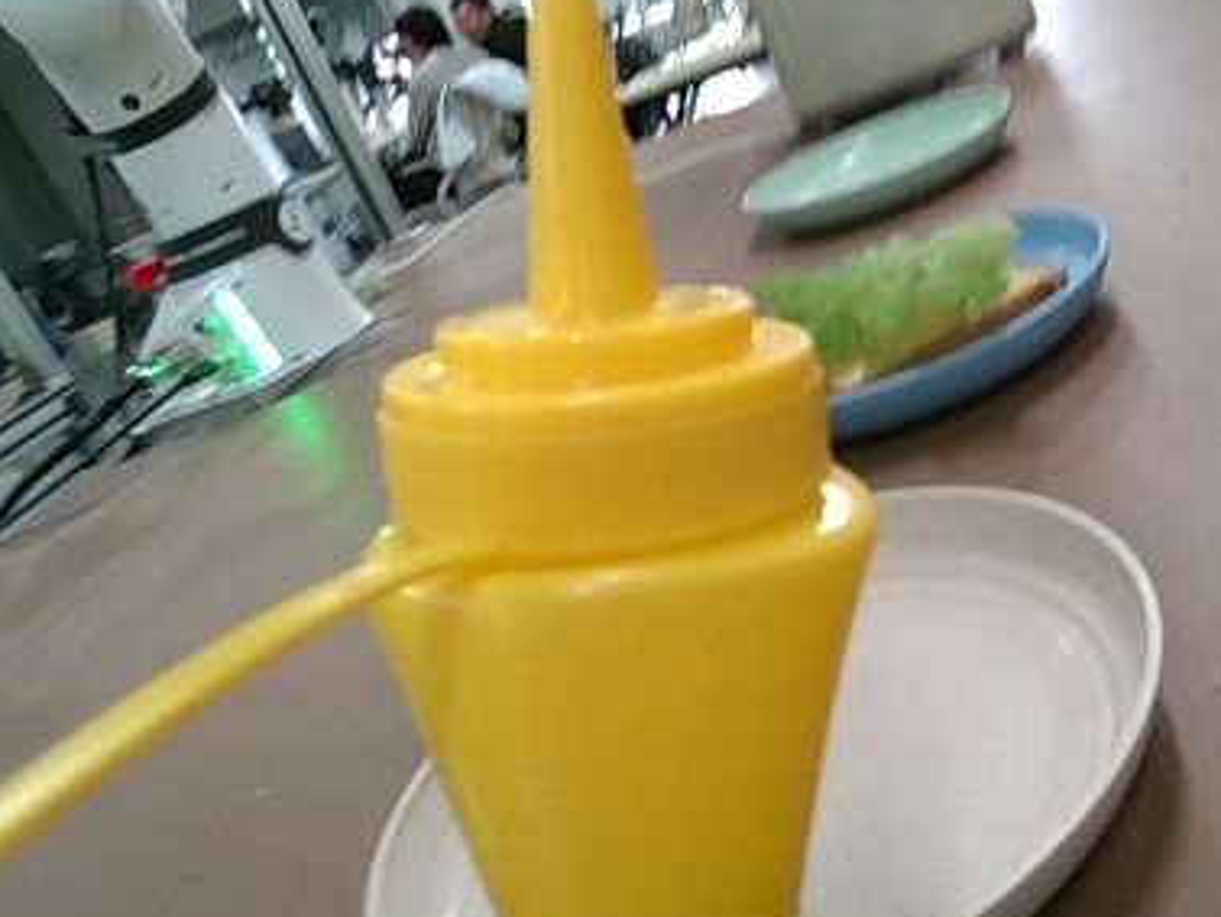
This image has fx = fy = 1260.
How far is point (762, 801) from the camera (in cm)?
9.8
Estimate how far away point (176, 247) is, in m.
1.10
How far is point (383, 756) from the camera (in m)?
0.40
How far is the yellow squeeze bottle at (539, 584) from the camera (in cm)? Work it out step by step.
Actual size ≈ 3.7 cm
Edges: (370, 554), (842, 640)
Size in pixels = √((842 − 370)² + (640 − 554)²) = 480 px
Depth = focal length × actual size ÷ size in pixels = 1260 × 3.7 ÷ 480 = 9.7 cm
